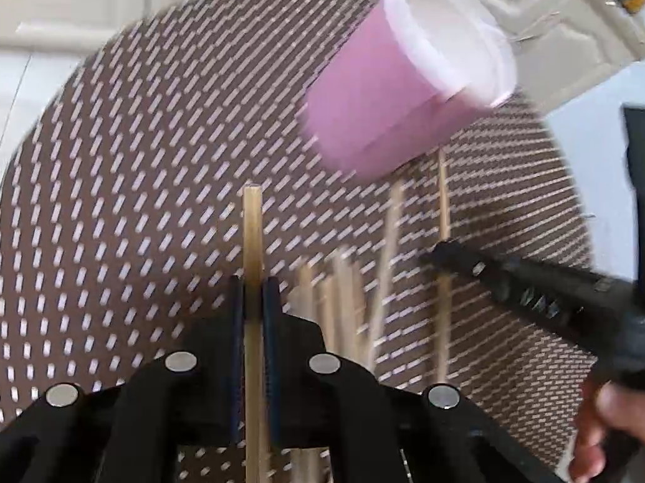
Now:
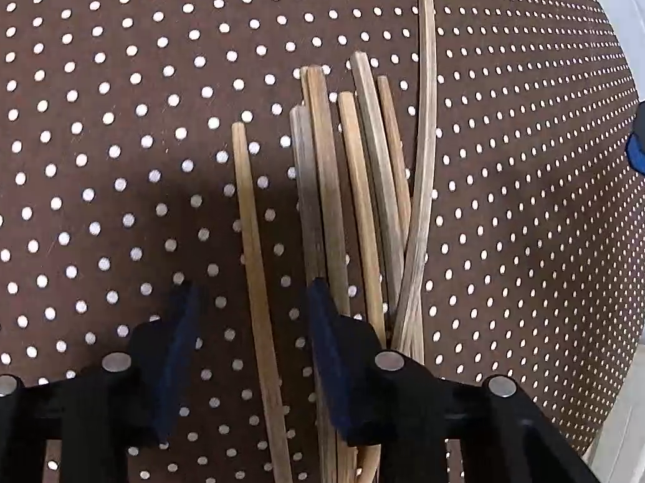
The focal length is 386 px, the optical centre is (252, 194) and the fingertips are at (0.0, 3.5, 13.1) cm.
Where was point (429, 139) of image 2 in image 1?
[379, 306]
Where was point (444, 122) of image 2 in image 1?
[393, 291]
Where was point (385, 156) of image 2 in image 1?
[347, 324]
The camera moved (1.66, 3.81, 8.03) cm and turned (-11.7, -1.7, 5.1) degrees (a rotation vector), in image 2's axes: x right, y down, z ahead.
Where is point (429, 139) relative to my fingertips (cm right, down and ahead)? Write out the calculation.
Match in image 1: (379, 306)
Lens distortion: too large to triangulate
Estimated depth ≈ 14.6 cm
Right of the camera ≈ 7.3 cm
Down from the camera ≈ -2.3 cm
Offset = (right, down, depth) − fingertips = (7.3, -2.3, 14.6) − (0.0, 3.5, 13.1) = (7.3, -5.8, 1.5) cm
Would the fingertips close on that exact spot? no
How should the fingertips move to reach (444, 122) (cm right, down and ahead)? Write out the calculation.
Match in image 1: (393, 291)
Lens distortion: too large to triangulate
Estimated depth ≈ 15.1 cm
Right of the camera ≈ 8.3 cm
Down from the camera ≈ -3.1 cm
Offset = (right, down, depth) − fingertips = (8.3, -3.1, 15.1) − (0.0, 3.5, 13.1) = (8.3, -6.6, 2.0) cm
Would the fingertips close on that exact spot? no
